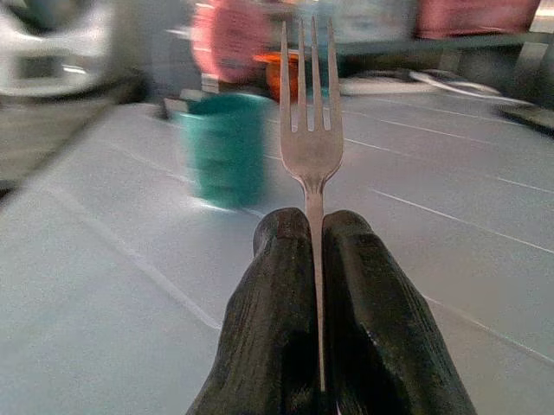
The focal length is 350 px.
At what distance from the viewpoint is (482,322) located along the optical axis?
20.2 centimetres

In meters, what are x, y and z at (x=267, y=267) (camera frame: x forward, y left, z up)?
(0.070, 0.001, -0.013)

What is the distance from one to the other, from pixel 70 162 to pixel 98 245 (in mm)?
223

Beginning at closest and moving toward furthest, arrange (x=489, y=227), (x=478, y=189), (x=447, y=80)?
(x=489, y=227), (x=478, y=189), (x=447, y=80)

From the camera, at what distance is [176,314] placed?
0.216 meters

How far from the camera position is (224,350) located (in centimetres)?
5.8

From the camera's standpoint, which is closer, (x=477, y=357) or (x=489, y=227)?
(x=477, y=357)

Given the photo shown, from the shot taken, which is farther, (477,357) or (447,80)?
(447,80)

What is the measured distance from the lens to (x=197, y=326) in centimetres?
20.7

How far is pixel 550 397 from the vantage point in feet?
0.538

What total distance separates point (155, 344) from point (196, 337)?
0.023 meters

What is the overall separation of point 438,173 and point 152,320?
1.054ft

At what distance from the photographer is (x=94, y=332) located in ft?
0.675

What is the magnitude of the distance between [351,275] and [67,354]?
193mm

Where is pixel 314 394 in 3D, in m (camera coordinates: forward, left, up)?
(0.064, -0.007, -0.035)

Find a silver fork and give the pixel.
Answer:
(310,129)

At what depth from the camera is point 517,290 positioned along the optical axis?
0.225 m

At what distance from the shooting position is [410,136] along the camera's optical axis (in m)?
0.484
